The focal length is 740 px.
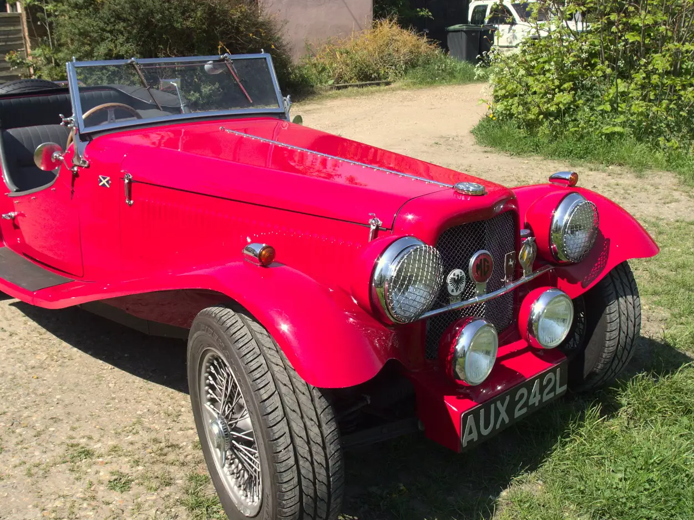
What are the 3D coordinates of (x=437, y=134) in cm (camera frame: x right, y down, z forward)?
(126, -173, 1027)

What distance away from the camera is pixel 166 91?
3922 mm

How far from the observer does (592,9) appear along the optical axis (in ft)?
27.1

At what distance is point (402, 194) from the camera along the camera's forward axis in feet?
8.94

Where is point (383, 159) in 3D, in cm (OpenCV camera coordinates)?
(16, -45, 328)

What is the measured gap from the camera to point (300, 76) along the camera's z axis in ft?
49.6

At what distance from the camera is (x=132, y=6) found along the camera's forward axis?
1238 centimetres

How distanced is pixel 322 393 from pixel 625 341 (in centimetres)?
161

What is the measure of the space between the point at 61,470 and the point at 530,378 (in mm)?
1932

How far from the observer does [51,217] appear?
3971 millimetres

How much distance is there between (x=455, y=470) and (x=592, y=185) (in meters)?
5.02

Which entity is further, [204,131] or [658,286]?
[658,286]

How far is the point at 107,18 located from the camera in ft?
40.7

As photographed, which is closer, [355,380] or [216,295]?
[355,380]

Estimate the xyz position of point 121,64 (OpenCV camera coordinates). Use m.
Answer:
(-1.20, -1.04, 3.89)

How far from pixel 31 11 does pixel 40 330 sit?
35.5ft

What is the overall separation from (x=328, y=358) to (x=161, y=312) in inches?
45.6

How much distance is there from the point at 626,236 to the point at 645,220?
3.16 meters

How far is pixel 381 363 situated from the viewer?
2.43 m

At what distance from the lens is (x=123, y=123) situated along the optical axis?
3.77 metres

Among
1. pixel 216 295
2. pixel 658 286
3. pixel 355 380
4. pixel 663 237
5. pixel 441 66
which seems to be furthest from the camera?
pixel 441 66

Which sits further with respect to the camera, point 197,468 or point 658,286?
point 658,286

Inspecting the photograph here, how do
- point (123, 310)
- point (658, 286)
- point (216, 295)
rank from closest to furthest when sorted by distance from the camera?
point (216, 295) → point (123, 310) → point (658, 286)
